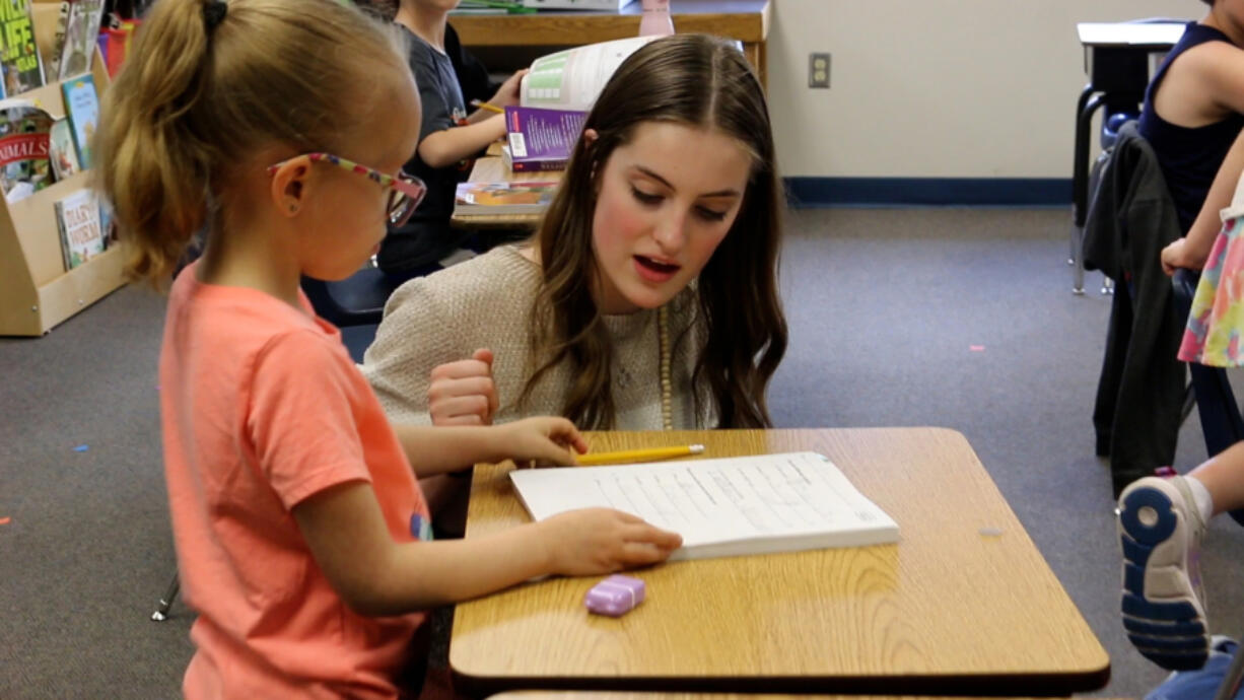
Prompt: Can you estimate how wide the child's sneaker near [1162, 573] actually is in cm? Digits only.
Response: 7

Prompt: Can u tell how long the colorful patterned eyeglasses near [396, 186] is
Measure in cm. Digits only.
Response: 12

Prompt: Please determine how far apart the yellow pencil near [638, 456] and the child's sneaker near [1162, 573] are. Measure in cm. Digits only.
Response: 62

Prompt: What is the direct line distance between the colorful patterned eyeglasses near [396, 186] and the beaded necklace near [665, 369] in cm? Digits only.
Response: 56

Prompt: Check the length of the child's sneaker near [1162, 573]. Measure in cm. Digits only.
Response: 20

